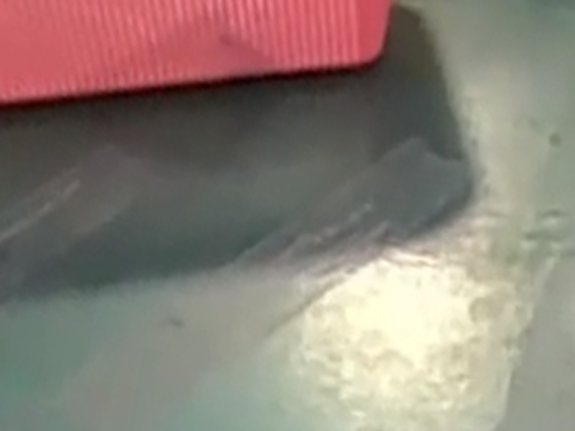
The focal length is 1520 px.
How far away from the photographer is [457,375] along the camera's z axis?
0.472 metres

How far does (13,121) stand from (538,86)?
0.727 feet

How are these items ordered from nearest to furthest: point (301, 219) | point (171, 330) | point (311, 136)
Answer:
point (171, 330) < point (301, 219) < point (311, 136)

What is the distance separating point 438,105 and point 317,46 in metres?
0.058

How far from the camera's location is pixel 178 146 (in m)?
0.628

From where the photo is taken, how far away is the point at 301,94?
66.0 cm

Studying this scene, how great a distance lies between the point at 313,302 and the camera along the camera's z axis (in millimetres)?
515

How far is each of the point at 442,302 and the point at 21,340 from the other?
141 mm

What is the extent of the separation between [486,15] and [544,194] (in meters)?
0.165

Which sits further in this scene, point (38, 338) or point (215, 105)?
point (215, 105)

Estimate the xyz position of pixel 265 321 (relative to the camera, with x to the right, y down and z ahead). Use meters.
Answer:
(-0.007, 0.035, 0.506)

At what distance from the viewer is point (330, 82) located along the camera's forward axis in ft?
2.164

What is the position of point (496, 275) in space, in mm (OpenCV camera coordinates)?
(71, 21, 515)

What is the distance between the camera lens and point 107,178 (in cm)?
60.2

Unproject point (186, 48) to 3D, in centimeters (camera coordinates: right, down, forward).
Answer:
(-4.3, -7.0, 64.4)

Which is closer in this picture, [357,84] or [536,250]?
[536,250]

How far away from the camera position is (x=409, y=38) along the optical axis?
0.690 meters

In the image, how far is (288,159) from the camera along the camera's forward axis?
0.622 metres

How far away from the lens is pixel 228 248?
0.557 m

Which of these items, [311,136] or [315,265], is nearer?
[315,265]

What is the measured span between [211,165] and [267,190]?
0.030 meters

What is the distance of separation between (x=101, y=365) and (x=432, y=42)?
0.262m

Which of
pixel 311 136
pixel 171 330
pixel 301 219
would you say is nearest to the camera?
pixel 171 330
